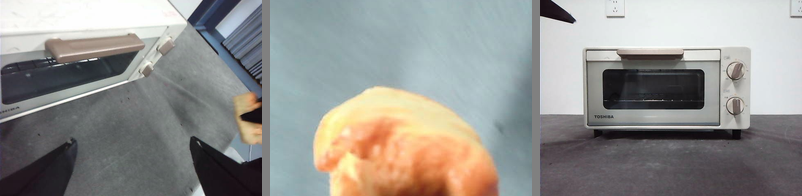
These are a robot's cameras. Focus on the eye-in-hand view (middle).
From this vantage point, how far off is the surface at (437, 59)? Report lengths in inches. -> 11.2
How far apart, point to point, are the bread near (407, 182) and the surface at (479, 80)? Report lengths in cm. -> 20.5
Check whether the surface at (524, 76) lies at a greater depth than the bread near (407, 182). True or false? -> true
